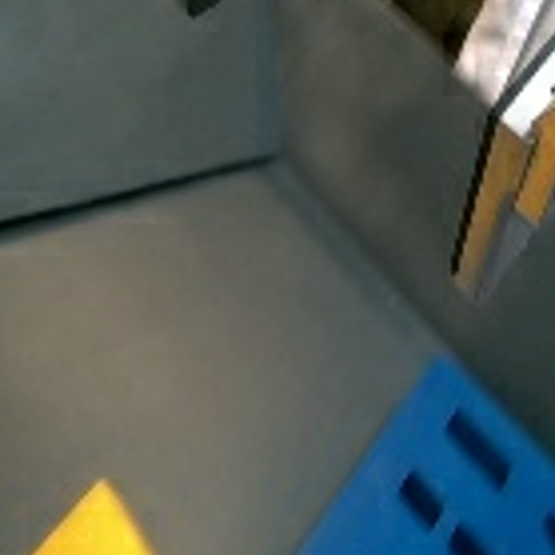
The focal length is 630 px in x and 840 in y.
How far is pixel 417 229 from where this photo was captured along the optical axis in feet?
1.809

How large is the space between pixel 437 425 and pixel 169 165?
0.261 metres

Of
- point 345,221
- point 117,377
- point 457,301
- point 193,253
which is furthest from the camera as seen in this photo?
point 345,221

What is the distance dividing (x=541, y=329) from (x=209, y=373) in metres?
0.274

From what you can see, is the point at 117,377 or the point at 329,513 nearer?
the point at 329,513

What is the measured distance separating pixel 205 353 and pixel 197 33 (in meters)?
0.236

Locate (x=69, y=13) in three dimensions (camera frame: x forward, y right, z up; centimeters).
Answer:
(44.6, -15.0, 14.3)

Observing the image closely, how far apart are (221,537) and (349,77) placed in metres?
0.354

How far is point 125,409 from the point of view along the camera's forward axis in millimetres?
364

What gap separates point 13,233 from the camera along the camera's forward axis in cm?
40.7

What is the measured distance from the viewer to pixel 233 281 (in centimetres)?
47.3

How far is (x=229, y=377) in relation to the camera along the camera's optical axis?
41.4 centimetres

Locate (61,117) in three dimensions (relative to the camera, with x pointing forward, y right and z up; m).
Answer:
(0.436, -0.150, 0.084)

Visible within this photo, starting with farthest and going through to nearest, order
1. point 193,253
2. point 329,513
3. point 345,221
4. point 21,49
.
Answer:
point 345,221
point 193,253
point 21,49
point 329,513

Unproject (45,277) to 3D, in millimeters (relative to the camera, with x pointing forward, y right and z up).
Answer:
(398, -145, 1)

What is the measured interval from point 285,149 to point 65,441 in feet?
1.130

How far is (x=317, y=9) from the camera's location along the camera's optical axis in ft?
1.942

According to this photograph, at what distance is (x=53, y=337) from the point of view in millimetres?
374

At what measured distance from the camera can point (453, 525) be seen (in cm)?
34.2

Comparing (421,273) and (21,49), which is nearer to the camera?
(21,49)

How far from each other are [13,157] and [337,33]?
310 millimetres

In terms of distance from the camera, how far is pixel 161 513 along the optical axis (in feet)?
1.098
